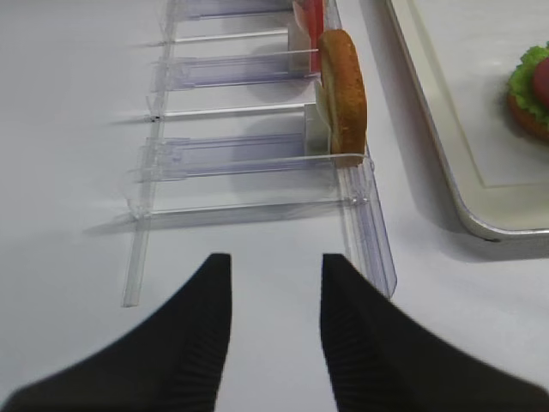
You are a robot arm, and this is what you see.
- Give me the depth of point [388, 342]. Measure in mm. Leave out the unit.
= 73
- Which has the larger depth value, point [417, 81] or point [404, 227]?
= point [417, 81]
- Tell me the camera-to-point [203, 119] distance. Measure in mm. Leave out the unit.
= 425
